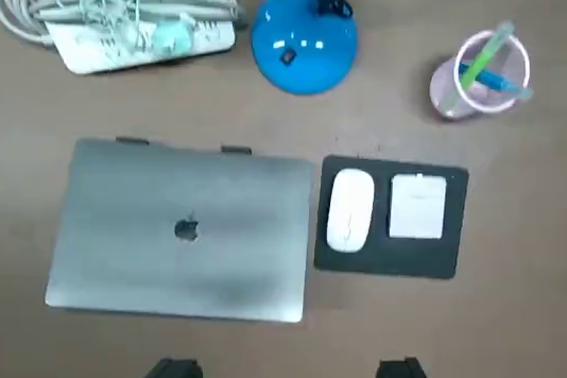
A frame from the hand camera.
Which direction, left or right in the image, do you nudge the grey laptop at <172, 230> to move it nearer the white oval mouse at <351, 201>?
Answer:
right
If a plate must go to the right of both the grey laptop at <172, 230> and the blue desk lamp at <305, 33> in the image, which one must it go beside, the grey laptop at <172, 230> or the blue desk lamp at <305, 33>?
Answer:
the blue desk lamp
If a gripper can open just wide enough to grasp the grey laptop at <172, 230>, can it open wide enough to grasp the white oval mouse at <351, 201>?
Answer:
yes
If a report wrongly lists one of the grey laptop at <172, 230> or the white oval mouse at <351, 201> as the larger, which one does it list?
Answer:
the white oval mouse
